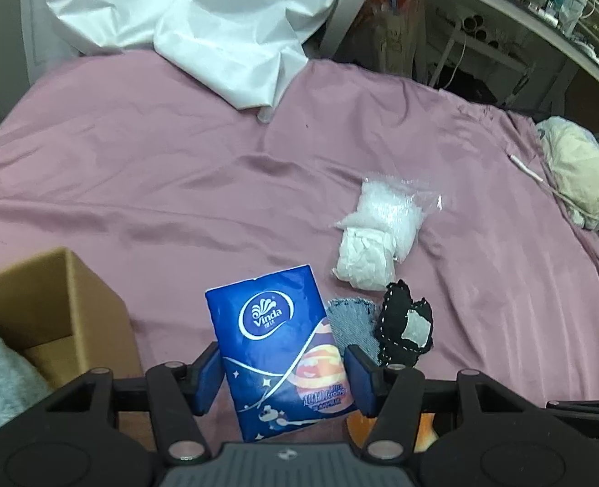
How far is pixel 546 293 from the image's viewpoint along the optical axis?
30.9cm

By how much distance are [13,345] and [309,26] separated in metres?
0.66

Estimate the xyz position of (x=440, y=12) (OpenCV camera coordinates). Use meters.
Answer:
(0.403, -0.665, 0.740)

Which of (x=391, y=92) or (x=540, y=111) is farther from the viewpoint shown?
(x=540, y=111)

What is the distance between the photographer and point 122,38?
1.408 ft

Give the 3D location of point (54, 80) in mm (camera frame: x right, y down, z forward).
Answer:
(-375, -265, 383)

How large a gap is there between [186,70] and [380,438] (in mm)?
475

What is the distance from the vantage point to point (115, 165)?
303 mm

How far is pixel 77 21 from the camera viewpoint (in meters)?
0.39

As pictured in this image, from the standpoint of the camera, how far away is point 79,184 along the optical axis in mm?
281

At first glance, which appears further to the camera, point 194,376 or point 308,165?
point 308,165

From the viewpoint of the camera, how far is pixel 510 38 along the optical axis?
77.2cm

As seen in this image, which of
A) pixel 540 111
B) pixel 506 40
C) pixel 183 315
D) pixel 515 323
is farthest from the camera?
pixel 540 111

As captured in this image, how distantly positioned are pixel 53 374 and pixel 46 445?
0.615 feet

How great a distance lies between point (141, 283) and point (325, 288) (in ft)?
0.46

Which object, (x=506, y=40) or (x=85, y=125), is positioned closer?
(x=85, y=125)

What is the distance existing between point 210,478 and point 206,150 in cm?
32.7

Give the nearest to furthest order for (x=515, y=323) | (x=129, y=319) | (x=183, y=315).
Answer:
1. (x=129, y=319)
2. (x=183, y=315)
3. (x=515, y=323)

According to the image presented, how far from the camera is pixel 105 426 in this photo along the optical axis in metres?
0.06

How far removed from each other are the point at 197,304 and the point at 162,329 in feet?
0.10

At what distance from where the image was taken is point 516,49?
2.591 feet

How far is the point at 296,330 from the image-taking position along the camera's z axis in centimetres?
13.9

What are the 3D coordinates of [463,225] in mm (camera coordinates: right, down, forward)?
(171, -21, 328)
